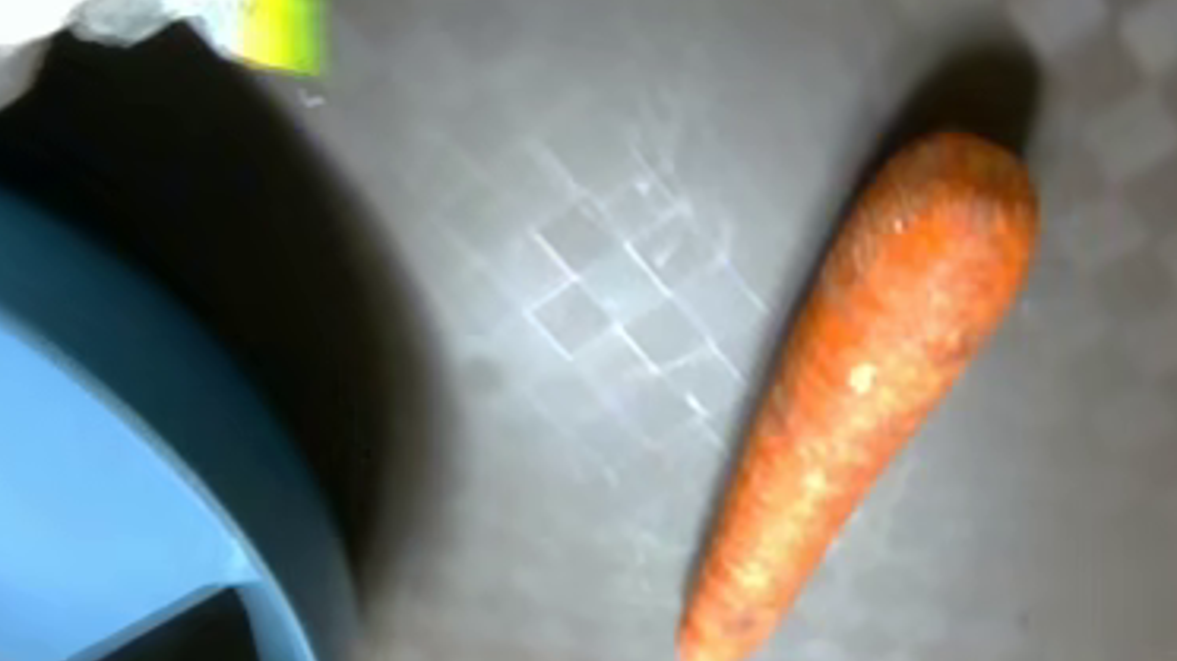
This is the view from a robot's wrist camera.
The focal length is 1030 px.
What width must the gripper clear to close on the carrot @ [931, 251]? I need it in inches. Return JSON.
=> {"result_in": 1}
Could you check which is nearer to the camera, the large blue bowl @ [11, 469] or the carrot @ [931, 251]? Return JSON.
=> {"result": "carrot"}
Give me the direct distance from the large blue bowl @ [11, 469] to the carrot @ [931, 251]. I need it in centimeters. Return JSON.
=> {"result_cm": 21}
